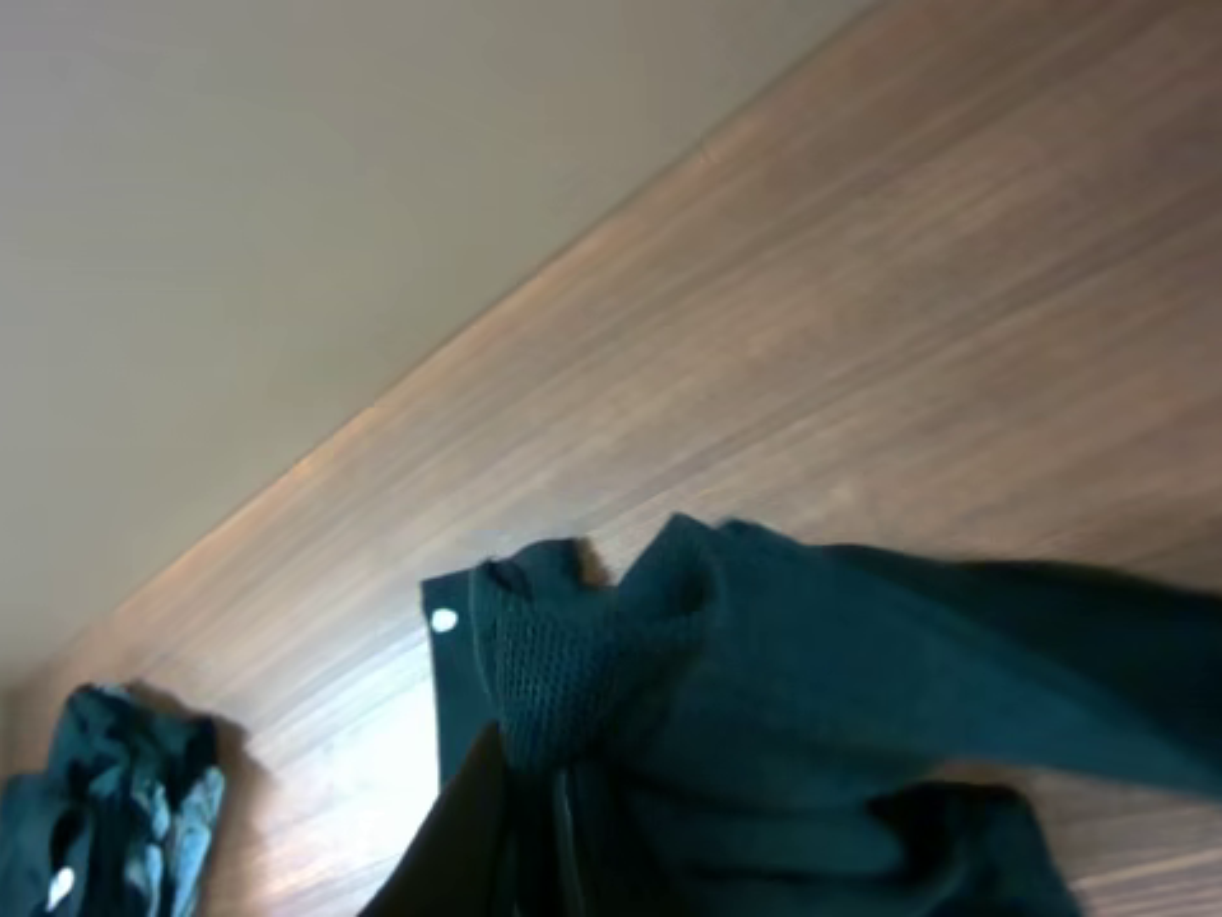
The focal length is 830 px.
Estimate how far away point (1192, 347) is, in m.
0.392
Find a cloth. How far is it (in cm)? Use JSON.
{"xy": [105, 824], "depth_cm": 68.6}
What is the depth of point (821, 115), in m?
0.555
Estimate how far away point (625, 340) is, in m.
0.608
